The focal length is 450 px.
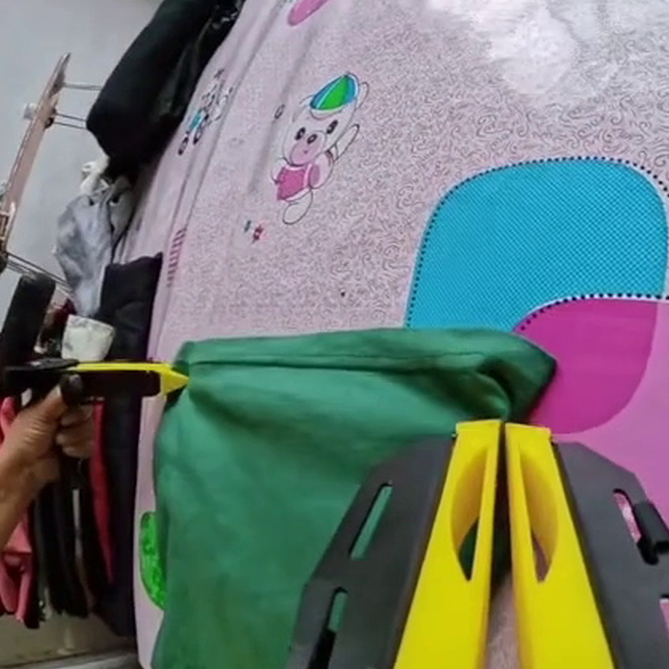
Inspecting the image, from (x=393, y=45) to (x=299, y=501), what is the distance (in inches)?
15.46

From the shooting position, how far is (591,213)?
19.2 cm

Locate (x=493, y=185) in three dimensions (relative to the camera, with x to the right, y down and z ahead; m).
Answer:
(0.086, -0.089, 0.245)

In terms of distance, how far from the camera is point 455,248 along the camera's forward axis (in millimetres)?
256

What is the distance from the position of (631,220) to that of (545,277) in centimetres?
5.1

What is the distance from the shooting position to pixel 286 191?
441 mm

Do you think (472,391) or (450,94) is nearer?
(472,391)

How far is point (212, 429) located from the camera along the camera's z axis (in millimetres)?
425

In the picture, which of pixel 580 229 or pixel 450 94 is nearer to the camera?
pixel 580 229

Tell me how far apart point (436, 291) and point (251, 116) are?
0.458 metres

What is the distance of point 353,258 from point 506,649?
0.884 feet

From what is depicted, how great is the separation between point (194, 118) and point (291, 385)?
78.3cm

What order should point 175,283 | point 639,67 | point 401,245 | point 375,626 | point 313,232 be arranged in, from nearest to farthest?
1. point 375,626
2. point 639,67
3. point 401,245
4. point 313,232
5. point 175,283

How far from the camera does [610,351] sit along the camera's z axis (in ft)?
0.559

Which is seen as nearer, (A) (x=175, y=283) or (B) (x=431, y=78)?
(B) (x=431, y=78)

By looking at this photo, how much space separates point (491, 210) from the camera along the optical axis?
24.2 cm

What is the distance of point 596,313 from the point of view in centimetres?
18.0

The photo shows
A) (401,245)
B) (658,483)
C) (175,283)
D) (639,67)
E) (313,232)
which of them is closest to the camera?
(658,483)

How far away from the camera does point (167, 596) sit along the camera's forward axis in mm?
446

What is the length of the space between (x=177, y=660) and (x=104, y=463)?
0.399m

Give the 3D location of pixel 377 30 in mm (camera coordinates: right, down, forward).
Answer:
(19, -305, 410)

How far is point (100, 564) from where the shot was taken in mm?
707

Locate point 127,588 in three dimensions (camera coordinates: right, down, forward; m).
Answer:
(-0.376, 0.387, 0.659)
